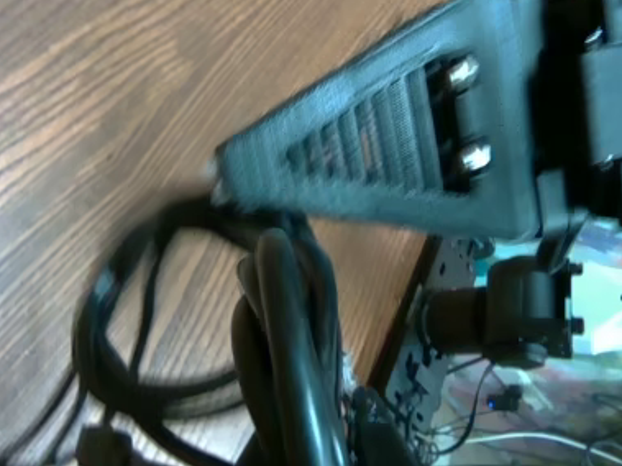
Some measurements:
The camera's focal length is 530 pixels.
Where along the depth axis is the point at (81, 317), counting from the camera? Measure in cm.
Maybe 33.6 centimetres.
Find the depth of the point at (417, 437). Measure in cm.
The point at (417, 437) sits about 47.5 centimetres away.
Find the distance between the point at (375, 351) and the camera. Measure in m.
0.500 metres, roughly.
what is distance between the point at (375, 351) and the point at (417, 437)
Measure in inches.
Best guess: 3.3 inches.
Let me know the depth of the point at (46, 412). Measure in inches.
I'd say 12.4 inches.
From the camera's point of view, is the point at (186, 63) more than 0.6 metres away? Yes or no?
No
